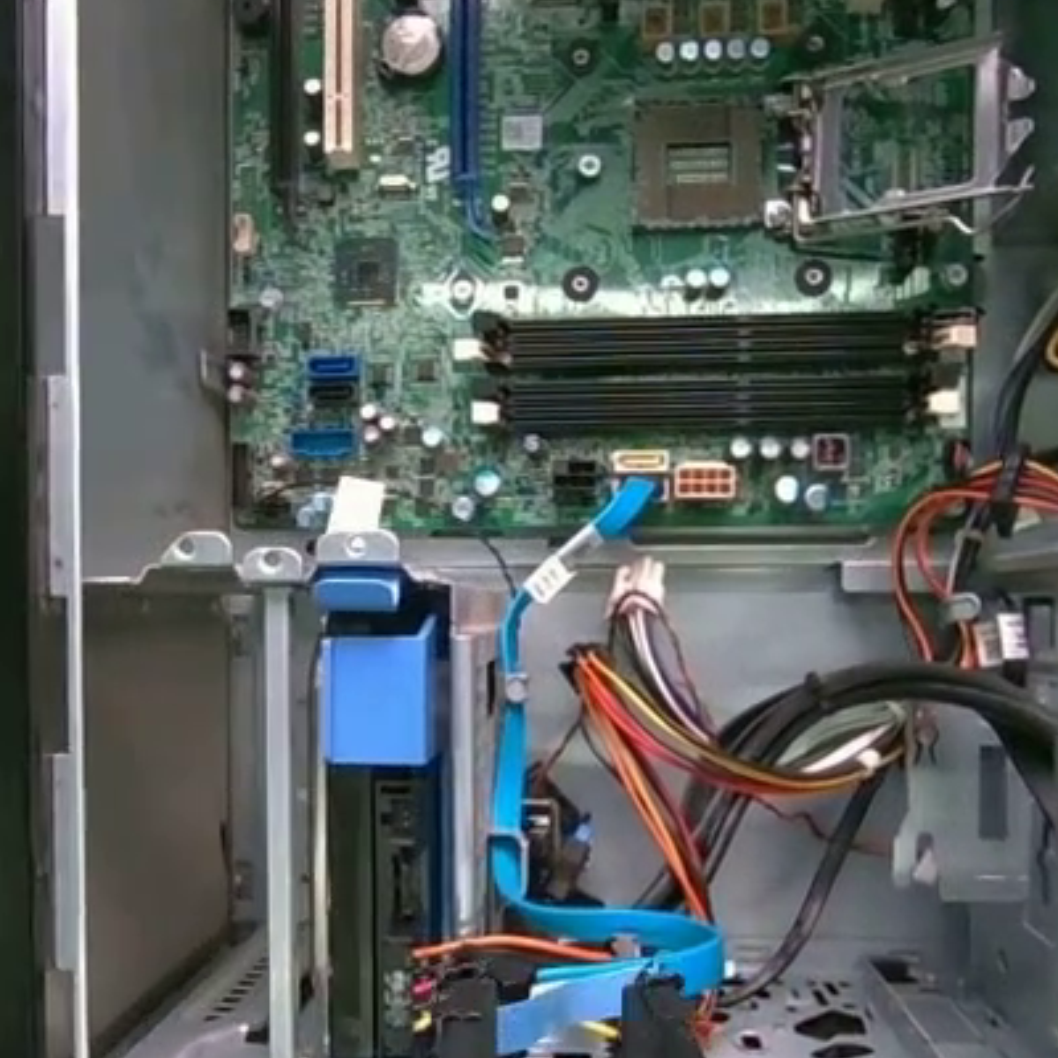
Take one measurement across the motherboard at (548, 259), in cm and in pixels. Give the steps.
Physical size ≈ 24.6 cm
Edges: (231, 259), (972, 259)
Size in the image = 972 - 231 = 741 px
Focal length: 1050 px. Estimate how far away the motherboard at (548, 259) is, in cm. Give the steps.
Distance = focal length * physical size / size in the image = 1050 * 24.6 / 741 = 34.9 cm
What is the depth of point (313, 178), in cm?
35.7
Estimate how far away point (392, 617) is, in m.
0.220
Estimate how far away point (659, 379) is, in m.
0.341
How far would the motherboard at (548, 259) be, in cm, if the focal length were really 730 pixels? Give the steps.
Distance = focal length * physical size / size in the image = 730 * 24.6 / 741 = 24.2 cm
